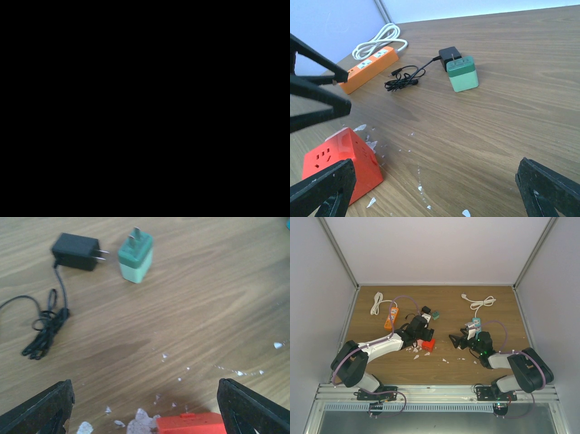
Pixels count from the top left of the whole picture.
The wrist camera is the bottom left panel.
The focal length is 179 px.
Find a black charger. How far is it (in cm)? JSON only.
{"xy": [75, 251], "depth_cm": 20.6}
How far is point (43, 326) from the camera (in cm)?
19.0
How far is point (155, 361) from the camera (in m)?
0.19
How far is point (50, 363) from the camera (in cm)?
19.4
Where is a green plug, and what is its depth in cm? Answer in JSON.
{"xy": [136, 257], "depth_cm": 18.5}
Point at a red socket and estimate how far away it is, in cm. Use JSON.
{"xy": [190, 422], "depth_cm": 13.4}
